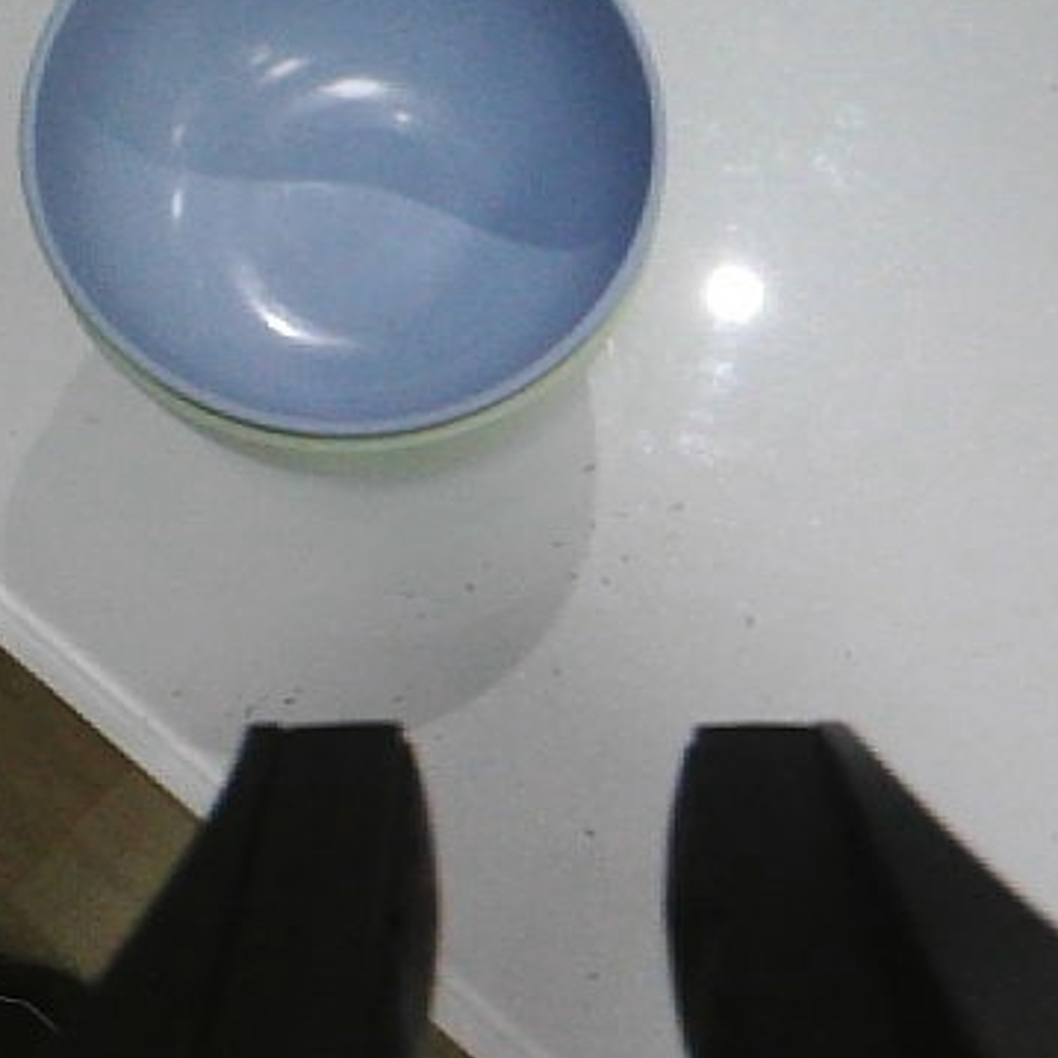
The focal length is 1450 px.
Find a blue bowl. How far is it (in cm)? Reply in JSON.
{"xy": [337, 137], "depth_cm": 36.6}
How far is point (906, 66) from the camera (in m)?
0.412
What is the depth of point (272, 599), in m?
0.341
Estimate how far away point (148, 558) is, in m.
0.345
